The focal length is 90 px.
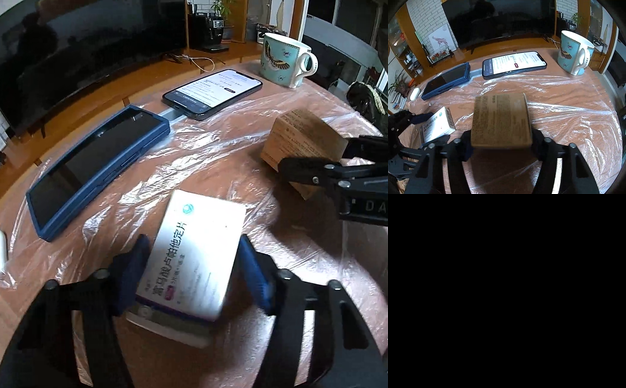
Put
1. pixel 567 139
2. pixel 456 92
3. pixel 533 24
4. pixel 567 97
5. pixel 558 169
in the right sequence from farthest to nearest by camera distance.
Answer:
pixel 533 24 > pixel 456 92 > pixel 567 97 > pixel 567 139 > pixel 558 169

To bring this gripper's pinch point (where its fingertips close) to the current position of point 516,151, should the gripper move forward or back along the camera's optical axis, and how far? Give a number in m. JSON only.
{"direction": "back", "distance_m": 0.022}

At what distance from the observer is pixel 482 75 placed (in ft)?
0.61

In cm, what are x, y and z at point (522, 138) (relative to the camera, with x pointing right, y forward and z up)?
(1.7, 7.6, -3.4)

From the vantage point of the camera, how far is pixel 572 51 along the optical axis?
12.0cm

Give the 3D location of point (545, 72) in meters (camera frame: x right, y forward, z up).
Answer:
(0.090, 0.171, 0.058)

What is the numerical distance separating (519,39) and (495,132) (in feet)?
3.90

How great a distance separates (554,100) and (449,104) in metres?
0.20

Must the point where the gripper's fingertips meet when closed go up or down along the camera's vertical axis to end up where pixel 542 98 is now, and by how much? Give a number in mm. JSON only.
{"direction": "up", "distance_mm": 39}

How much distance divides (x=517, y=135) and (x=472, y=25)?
110.3cm

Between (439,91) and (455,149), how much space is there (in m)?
0.18

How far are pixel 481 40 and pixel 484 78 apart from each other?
98.6 centimetres

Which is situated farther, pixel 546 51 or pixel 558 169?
pixel 546 51

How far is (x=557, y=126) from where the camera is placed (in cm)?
11.3

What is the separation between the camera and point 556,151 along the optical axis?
56 millimetres

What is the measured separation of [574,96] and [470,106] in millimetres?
195

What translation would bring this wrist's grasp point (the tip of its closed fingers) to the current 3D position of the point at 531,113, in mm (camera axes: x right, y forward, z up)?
(42, 2, 17)

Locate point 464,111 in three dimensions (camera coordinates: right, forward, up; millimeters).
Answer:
(-68, 153, -20)

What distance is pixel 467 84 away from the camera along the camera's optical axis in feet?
0.61

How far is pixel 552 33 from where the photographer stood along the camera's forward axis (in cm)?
82.9

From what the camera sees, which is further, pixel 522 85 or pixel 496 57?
pixel 496 57

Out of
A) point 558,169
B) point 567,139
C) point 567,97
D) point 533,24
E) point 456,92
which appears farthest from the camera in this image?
point 533,24

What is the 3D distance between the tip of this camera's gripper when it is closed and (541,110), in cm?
6.3

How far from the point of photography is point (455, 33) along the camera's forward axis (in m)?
0.73

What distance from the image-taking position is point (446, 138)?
122 mm

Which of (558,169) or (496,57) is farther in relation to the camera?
(496,57)

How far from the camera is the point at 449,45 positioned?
3.543 ft
